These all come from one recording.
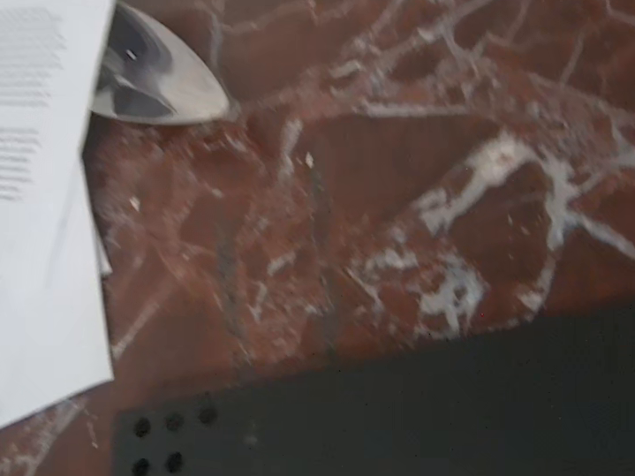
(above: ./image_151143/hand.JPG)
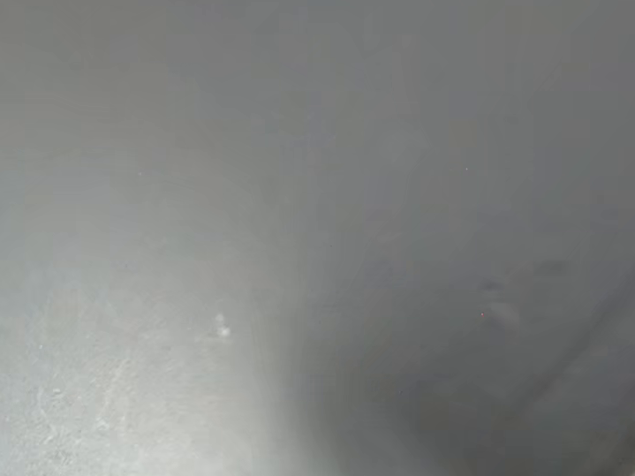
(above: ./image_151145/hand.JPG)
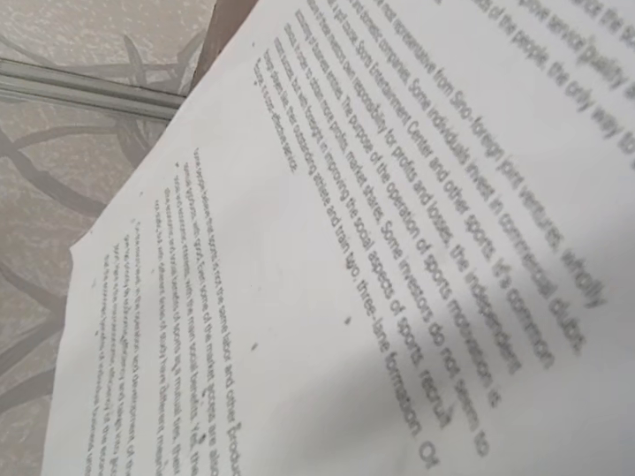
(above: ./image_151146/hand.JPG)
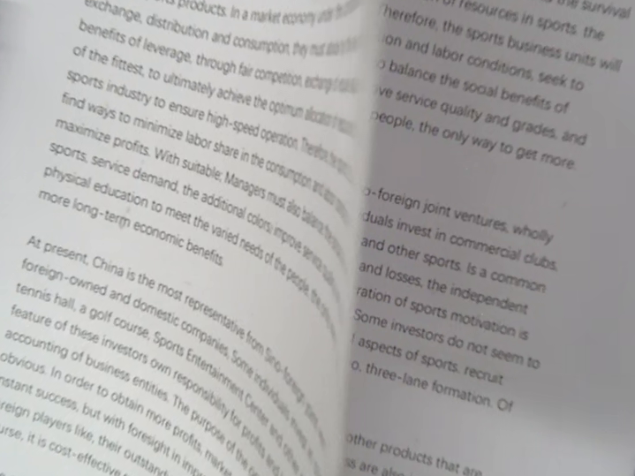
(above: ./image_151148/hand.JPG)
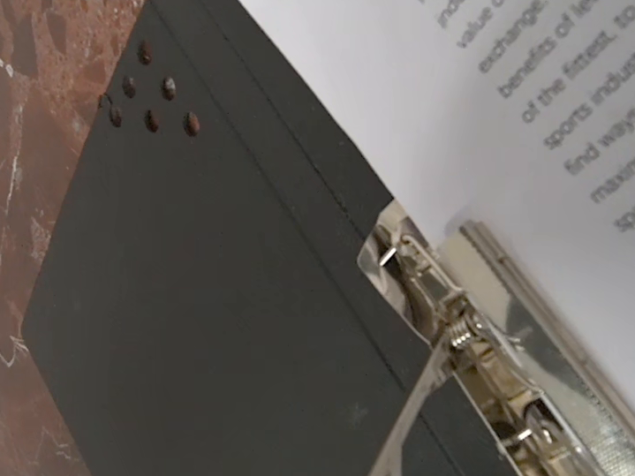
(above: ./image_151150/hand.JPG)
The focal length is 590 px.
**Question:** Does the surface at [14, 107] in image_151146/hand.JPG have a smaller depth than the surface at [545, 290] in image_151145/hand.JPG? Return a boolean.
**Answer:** False

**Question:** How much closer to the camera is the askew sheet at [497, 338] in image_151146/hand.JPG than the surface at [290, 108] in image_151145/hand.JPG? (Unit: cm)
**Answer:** 9.2 cm

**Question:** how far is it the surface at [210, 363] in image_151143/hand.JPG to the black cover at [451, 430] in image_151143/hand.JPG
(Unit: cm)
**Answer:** ~10.8 cm

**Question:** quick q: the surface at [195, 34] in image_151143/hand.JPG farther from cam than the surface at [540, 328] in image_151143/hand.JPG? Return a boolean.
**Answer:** True

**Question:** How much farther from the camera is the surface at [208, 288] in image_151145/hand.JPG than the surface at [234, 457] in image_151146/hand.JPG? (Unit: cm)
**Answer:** 5.0 cm

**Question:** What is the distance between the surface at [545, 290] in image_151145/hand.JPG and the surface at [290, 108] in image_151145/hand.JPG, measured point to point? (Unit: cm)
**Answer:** ~9.3 cm

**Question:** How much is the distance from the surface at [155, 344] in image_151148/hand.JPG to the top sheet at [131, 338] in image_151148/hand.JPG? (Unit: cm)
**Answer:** ~0.7 cm

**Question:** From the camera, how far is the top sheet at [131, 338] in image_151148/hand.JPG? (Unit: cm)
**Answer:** ~17.1 cm

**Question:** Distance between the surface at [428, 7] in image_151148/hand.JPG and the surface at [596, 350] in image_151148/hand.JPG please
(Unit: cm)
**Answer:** ~9.8 cm

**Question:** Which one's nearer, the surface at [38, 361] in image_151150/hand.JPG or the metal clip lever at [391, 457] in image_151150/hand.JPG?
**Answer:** The metal clip lever at [391, 457] in image_151150/hand.JPG

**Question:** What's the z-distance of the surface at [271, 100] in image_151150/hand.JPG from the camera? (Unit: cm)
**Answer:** ~16.7 cm

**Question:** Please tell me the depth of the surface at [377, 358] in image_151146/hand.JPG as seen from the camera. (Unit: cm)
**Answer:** ~11.7 cm

